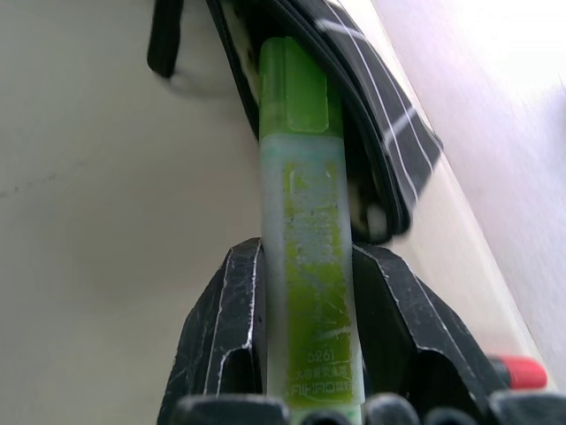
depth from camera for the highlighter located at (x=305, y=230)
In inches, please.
Roughly 3.5 inches.
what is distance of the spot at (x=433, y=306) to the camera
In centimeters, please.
It's about 6.5 centimeters away.
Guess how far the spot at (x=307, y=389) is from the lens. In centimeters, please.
Roughly 8.3 centimeters.
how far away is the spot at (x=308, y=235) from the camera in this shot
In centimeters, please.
I'd estimate 8.8 centimeters.
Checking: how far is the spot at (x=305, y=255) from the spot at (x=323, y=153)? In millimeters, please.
28 millimeters or so.
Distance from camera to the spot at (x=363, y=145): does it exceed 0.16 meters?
No.
